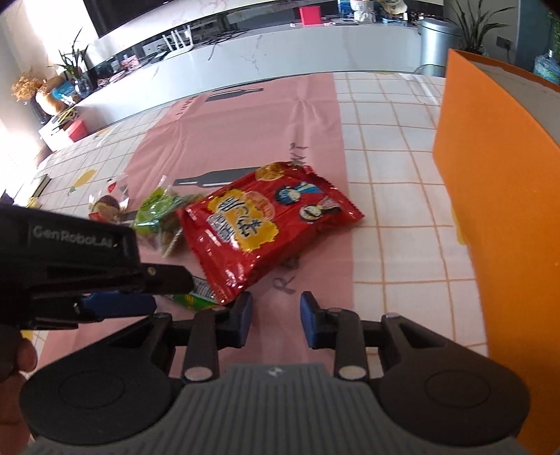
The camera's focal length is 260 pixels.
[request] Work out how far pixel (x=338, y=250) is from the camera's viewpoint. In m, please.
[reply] Around 0.187 meters.
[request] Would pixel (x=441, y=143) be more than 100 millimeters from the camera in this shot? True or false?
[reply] True.
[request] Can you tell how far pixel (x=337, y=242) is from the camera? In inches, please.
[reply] The depth is 7.5 inches.
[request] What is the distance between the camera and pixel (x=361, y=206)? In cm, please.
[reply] Its depth is about 20.7 centimeters.
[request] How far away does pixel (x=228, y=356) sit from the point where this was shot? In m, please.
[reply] 0.155 meters.
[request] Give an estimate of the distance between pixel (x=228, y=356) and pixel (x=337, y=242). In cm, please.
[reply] About 11.1 centimeters apart.
